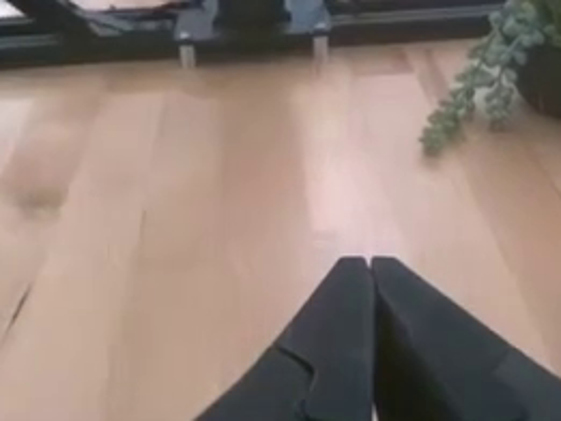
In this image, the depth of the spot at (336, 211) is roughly 389 millimeters.
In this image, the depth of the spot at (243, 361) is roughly 305 millimeters.
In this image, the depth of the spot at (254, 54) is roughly 571 millimeters.
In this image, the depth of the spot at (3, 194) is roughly 422 millimeters.
